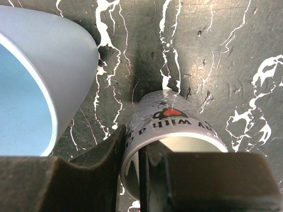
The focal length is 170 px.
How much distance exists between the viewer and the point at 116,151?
10.1cm

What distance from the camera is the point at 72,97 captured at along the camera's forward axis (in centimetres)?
8.7

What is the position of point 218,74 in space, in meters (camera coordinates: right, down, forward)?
(0.072, -0.031, 0.163)

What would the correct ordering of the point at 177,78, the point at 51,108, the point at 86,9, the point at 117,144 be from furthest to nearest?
the point at 177,78 > the point at 86,9 > the point at 117,144 > the point at 51,108

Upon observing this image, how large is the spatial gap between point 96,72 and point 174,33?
81 mm

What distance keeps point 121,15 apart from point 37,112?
10.1 centimetres

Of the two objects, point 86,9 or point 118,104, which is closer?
point 86,9

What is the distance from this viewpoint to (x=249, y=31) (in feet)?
0.469

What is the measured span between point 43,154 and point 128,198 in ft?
0.738

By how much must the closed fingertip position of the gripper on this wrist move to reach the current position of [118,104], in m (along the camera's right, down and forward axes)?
(-0.017, -0.020, 0.039)

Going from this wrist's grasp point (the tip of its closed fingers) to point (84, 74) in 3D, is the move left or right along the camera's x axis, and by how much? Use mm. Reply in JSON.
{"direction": "left", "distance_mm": 27}

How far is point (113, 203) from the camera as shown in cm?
9.7

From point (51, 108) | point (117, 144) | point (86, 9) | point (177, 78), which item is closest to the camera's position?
point (51, 108)

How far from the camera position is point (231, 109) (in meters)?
0.181

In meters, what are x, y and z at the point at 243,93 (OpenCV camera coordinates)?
(0.100, -0.014, 0.171)

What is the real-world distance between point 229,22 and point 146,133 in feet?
0.380

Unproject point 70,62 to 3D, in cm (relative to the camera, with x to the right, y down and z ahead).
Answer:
(-3.6, -2.3, 8.8)

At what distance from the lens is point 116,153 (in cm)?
10.1

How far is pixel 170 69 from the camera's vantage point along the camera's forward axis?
16.4 cm

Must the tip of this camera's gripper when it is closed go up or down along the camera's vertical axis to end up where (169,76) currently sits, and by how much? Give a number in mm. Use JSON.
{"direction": "up", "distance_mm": 47}

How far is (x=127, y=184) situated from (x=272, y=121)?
168 mm

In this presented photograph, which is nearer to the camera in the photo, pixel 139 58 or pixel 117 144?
pixel 117 144

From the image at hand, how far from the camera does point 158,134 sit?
95 mm

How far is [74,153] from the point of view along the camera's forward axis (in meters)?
0.232

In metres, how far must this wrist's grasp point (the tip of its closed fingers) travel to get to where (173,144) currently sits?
0.041

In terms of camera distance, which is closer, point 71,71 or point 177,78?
point 71,71

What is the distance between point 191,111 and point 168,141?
43 mm
